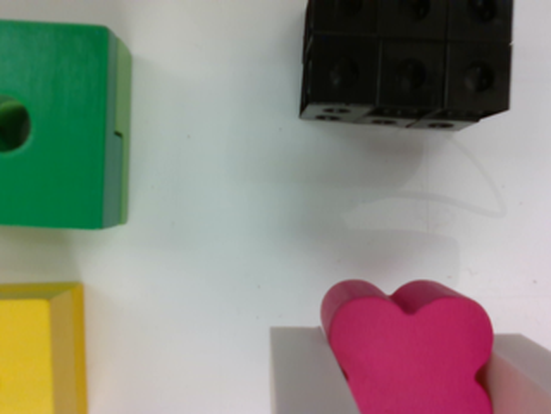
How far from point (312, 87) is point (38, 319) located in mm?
107

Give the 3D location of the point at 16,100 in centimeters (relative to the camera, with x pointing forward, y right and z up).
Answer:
(16.6, -8.1, 3.3)

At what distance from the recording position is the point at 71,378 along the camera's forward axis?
0.580 feet

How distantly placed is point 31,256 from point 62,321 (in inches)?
1.23

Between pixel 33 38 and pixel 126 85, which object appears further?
pixel 126 85

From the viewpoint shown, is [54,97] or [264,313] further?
[264,313]

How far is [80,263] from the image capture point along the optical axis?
18.8cm

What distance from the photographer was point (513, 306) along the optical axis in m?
0.194

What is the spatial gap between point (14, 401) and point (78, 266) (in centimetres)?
4.7

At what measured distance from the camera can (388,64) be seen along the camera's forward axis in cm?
15.1

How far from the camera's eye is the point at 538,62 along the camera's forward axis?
0.624ft

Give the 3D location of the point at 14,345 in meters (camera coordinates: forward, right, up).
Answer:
(0.160, -0.079, -0.042)

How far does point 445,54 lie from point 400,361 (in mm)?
86

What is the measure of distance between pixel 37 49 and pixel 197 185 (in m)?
0.065

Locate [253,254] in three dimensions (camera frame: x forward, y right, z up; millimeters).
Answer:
(190, -8, -17)

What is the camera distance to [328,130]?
0.189 meters

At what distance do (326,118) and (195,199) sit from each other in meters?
0.054

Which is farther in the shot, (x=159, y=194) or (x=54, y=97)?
(x=159, y=194)

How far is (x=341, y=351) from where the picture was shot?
123 millimetres

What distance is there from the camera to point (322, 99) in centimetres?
15.2

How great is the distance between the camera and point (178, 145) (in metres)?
0.187
